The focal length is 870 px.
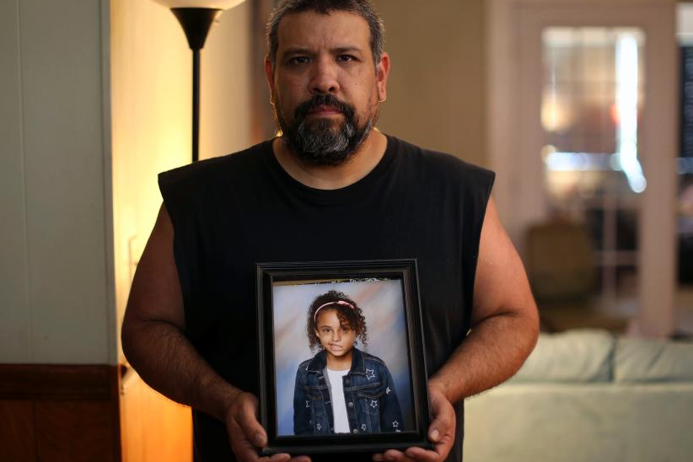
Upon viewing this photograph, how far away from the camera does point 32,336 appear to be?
1.83m

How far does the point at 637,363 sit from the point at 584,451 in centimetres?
28

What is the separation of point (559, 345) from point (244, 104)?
219 centimetres

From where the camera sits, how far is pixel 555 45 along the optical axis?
5.39 m

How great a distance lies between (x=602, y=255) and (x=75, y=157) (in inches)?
176

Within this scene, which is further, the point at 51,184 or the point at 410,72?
the point at 410,72

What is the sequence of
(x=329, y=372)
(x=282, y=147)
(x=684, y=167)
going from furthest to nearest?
(x=684, y=167)
(x=282, y=147)
(x=329, y=372)

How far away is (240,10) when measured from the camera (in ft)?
12.8

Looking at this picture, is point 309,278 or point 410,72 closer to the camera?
point 309,278

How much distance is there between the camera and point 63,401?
6.03ft

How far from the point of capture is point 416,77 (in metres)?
5.19

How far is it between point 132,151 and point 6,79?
33cm

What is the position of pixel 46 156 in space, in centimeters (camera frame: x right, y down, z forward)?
(-62, -15, 179)

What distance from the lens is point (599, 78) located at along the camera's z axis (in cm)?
548

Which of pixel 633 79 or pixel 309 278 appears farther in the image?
pixel 633 79

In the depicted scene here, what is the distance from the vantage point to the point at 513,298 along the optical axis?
1.46m

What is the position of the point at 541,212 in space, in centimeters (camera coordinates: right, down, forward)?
(123, -11, 547)

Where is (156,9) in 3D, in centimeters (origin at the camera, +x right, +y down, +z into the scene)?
(-50, -58, 228)

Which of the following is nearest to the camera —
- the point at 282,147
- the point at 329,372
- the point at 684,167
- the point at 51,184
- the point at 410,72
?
the point at 329,372

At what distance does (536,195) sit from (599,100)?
0.74 metres

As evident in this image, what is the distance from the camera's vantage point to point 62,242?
1.82m

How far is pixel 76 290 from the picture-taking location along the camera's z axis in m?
1.83

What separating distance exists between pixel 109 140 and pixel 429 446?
0.98 metres
